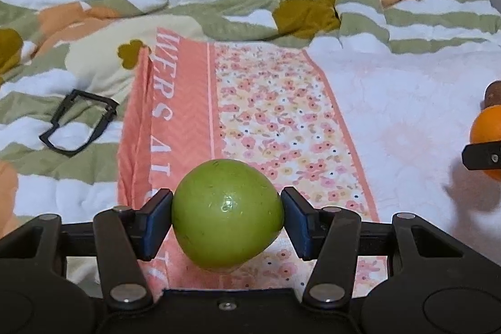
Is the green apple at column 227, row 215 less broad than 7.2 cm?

yes

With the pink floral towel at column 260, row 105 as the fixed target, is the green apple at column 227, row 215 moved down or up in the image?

up

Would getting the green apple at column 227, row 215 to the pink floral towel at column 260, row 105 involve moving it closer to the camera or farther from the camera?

farther

